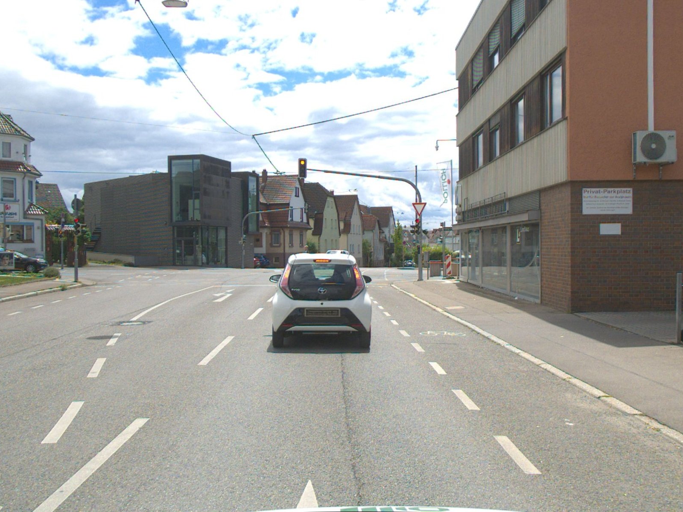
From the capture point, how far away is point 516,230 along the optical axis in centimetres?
2230

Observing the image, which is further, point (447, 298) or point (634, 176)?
point (447, 298)

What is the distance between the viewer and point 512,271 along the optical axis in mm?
22359

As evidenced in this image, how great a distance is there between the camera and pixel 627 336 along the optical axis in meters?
12.3

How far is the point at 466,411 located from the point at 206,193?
58500 mm

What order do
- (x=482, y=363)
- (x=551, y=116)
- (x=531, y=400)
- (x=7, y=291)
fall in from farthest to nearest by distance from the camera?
(x=7, y=291) → (x=551, y=116) → (x=482, y=363) → (x=531, y=400)

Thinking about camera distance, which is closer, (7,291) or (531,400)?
(531,400)

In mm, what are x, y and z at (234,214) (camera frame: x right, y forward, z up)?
(-10838, 70405, 4015)

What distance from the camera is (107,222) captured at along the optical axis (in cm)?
7116

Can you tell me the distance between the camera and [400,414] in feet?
22.0

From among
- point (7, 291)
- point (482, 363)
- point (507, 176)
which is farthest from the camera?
point (7, 291)

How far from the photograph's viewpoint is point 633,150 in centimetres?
1570

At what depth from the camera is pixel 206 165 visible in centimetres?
6311

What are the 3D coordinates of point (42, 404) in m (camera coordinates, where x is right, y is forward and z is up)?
(-3.07, 7.16, -1.45)

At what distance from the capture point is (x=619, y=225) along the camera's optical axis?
53.2 ft

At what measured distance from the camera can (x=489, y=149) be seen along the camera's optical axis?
1014 inches

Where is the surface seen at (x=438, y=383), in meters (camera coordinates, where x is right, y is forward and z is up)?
(1.16, 8.24, -1.45)

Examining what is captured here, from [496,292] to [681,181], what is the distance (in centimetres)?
923

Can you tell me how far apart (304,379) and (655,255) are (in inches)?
439

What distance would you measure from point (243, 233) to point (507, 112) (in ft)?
159

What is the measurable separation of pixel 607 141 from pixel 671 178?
1.85 metres

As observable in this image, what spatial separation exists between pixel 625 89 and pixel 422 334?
780 centimetres

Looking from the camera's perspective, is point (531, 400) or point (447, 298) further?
point (447, 298)
